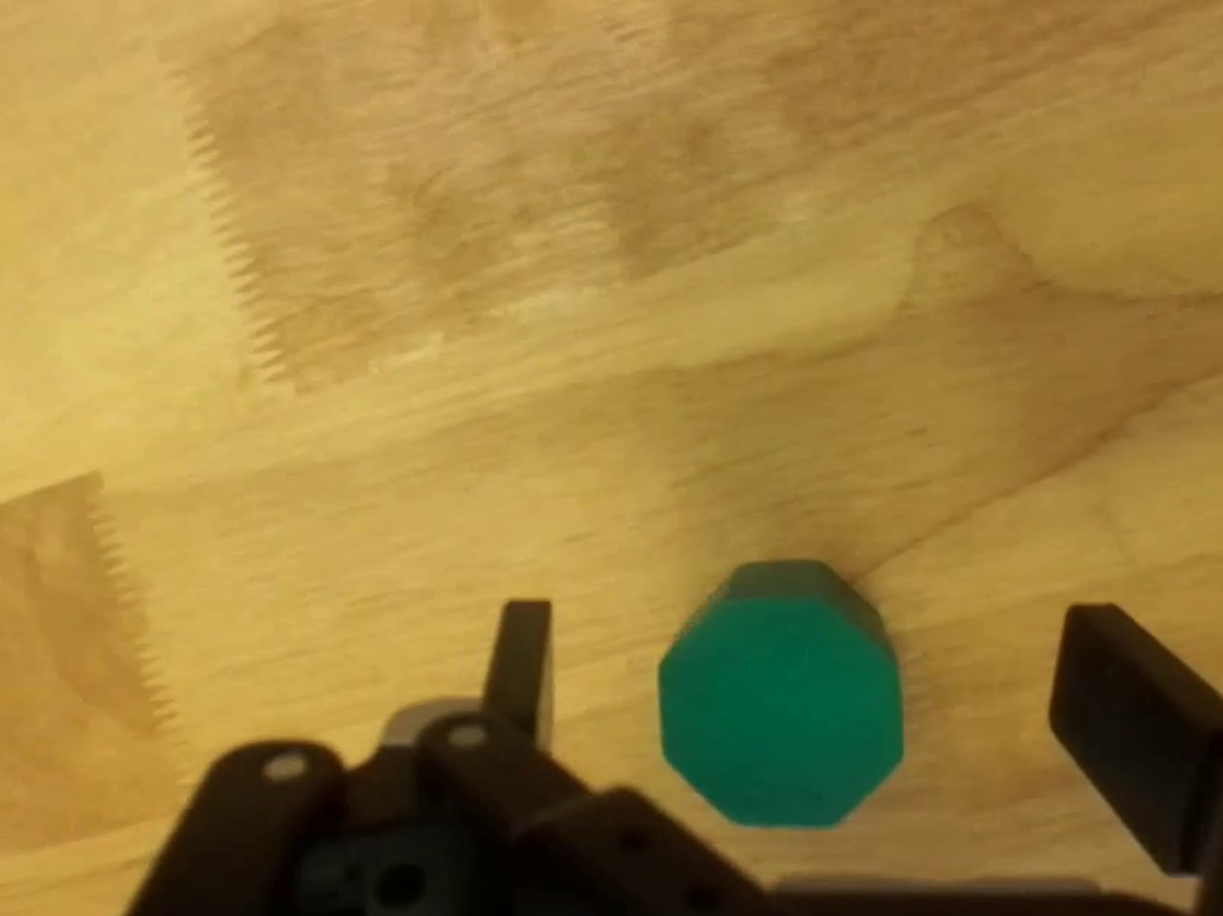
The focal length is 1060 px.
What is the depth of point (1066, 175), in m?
0.183
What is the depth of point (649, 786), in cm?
21.1
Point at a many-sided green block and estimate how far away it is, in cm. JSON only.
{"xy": [779, 666], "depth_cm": 16.3}
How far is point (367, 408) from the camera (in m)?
0.214
